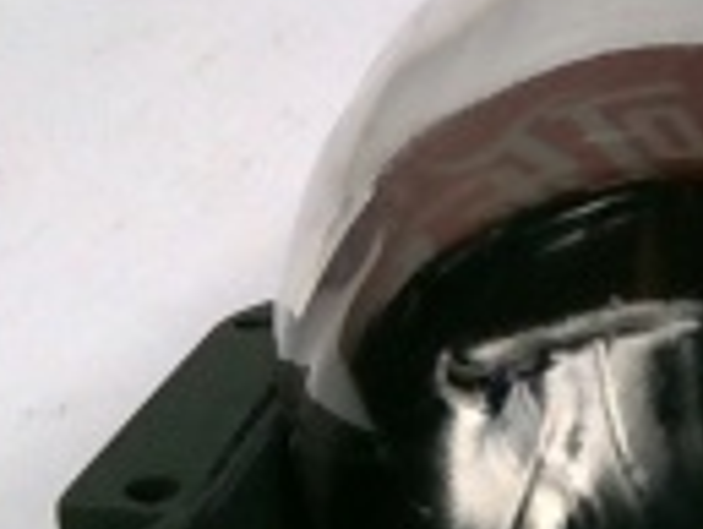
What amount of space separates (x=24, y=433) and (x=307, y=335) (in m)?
0.172

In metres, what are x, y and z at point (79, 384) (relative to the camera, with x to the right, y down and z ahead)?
(-0.051, 0.024, 0.249)

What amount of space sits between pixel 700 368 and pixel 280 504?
0.037 metres

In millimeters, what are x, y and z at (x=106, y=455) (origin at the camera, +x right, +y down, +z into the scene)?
(-16, 13, 87)

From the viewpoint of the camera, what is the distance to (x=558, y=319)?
0.219 feet

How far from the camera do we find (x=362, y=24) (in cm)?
30.9

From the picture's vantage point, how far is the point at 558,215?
6.7 cm

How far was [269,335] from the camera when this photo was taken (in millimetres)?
102

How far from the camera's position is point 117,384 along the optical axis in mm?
248

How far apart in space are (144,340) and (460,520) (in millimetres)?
189

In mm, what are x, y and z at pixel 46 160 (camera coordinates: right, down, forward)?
(-65, -22, 291)

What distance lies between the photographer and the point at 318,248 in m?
0.084

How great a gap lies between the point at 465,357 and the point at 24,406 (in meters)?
0.192

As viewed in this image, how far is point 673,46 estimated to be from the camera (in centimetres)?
6.2

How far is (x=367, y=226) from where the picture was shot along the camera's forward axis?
0.078m

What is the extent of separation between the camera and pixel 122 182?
284 mm

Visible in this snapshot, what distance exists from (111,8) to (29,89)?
33 millimetres

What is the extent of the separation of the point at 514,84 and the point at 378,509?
0.028 meters
